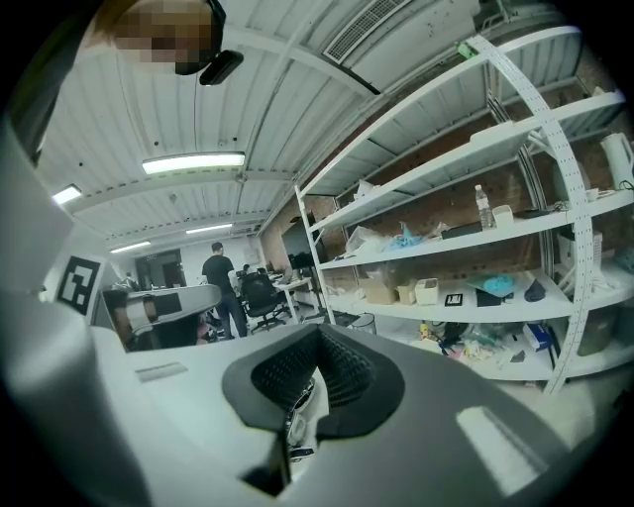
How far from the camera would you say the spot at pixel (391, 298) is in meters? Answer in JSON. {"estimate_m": 1.03}
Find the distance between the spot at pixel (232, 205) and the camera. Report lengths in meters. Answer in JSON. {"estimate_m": 3.21}
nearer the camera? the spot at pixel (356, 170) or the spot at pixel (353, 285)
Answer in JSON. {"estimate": "spot at pixel (356, 170)"}
